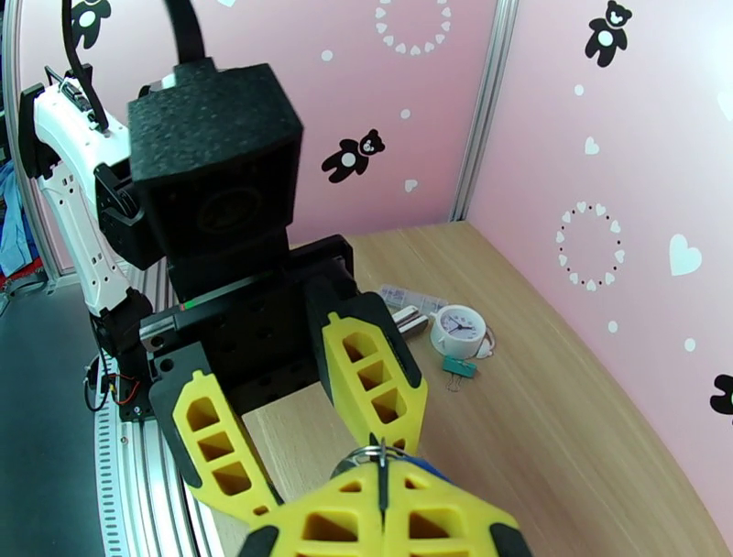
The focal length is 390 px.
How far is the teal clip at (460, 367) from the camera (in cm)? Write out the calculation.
True size ≈ 5.5 cm
Edges: (442, 362), (475, 372)
Apparent size = √((475 - 442)² + (372 - 362)²) = 34 px
Depth = focal length × true size / apparent size = 390 × 5.5 / 34 = 63.1 cm
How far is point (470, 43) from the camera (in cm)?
73.7
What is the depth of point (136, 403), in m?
0.444
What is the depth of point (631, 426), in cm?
53.3
